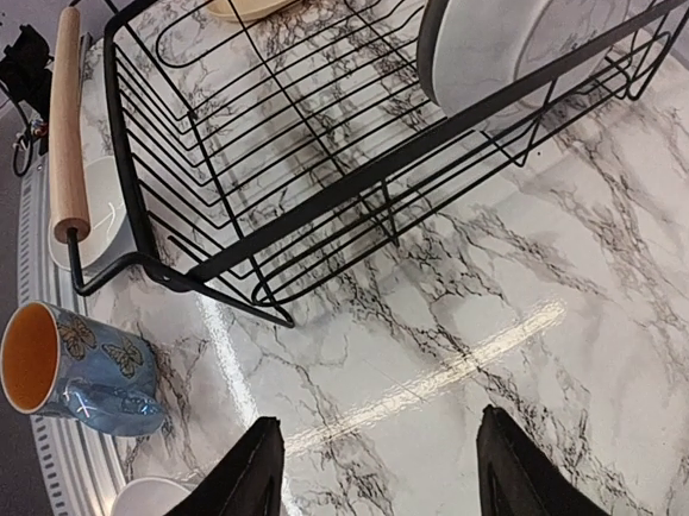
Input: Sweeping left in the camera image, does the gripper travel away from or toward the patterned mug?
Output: toward
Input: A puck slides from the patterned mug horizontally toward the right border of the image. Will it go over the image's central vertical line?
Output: yes
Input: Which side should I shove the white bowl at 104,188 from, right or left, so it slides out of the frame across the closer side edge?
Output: right
